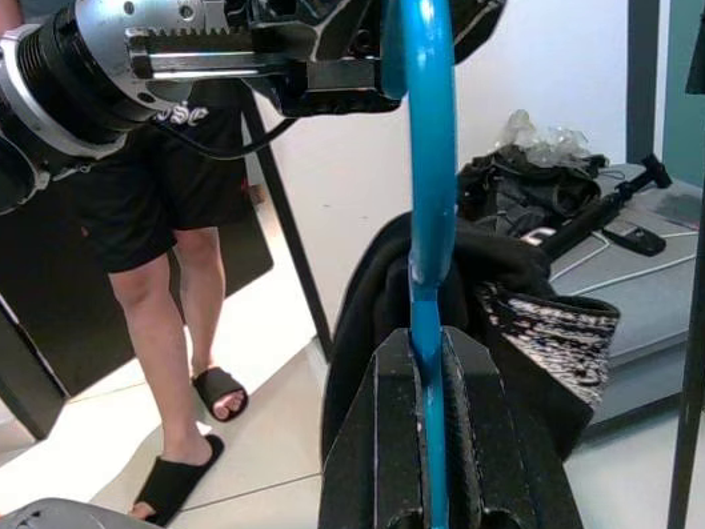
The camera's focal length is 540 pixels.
Query: Compute the depth of pixel (545, 263) in camera coordinates.
Result: ~15.6 centimetres
Query: Can you tell how far pixel (647, 168) is from the camera?
Result: ~99.2 centimetres
Query: Guess how far pixel (156, 323) is from the lens.
Result: ~123.2 centimetres
Query: Distance of pixel (157, 324) from the lens?
Result: ~123.4 centimetres
Query: Quick one: depth of pixel (121, 241)?
Result: ~116.9 centimetres
Query: If you measured from the camera, would pixel (43, 104) or pixel (364, 497) be closer?
Result: pixel (364, 497)
Query: Between pixel (156, 323) and pixel (43, 104), how far is it?
Result: ~105.0 centimetres
